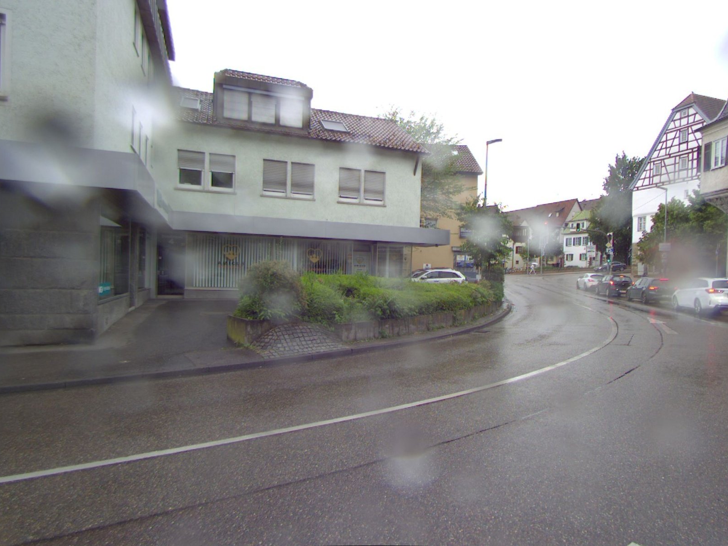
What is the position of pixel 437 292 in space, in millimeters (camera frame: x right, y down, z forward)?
(2229, 569, 13350)

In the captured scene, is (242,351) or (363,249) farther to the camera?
(363,249)

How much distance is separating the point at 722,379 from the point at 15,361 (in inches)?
436

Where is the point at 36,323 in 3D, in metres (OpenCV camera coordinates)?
(-6.14, 0.91, 8.59)

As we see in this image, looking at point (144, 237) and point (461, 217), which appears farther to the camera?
point (461, 217)

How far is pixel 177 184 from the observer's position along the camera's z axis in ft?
58.1

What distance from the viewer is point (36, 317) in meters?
8.59

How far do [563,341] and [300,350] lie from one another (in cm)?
592

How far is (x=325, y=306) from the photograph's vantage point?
10.4 metres

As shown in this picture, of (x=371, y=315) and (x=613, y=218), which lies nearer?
(x=371, y=315)

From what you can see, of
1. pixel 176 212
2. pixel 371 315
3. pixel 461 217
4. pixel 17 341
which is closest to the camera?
pixel 17 341

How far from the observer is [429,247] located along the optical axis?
34002 millimetres

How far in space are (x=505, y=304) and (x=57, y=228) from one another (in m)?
16.0

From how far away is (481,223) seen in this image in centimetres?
1935

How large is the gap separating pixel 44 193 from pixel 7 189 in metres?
0.55

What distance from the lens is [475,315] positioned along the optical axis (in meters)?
15.3

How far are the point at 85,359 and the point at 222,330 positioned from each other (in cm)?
291

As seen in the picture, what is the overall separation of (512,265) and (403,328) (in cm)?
7060

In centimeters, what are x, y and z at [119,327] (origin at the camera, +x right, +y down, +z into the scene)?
(-548, 117, 1023)

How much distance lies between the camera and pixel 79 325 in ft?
29.0

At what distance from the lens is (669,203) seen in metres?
41.3

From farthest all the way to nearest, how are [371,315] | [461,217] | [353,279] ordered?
[461,217], [353,279], [371,315]

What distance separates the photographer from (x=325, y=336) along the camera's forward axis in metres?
9.83
